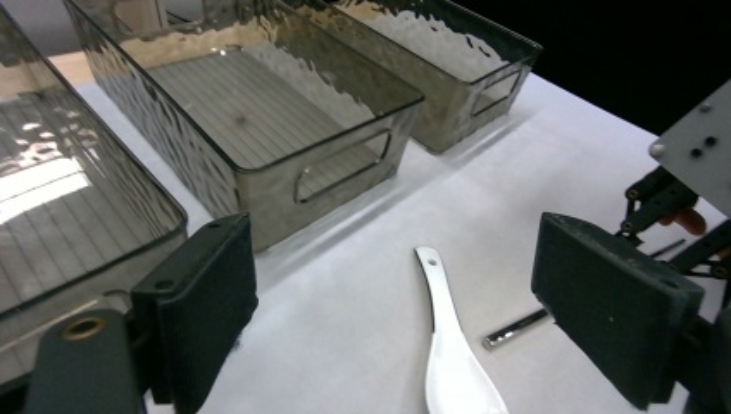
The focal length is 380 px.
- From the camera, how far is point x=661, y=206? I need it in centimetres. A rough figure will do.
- About 23 centimetres.
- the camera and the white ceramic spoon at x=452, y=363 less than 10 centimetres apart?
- No.
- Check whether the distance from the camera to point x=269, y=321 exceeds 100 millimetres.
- Yes.
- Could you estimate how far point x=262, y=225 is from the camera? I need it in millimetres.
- About 224 millimetres.
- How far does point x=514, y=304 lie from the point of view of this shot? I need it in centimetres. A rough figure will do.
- About 25 centimetres.
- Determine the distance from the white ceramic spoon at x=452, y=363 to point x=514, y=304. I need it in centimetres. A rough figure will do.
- About 7 centimetres.
